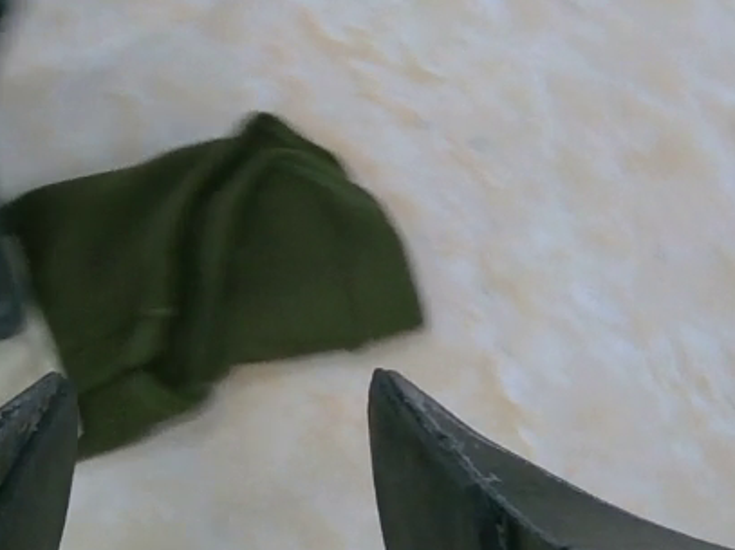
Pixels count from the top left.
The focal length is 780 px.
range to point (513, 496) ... 3.6 inches
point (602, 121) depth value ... 14.7 inches
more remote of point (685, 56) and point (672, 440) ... point (685, 56)
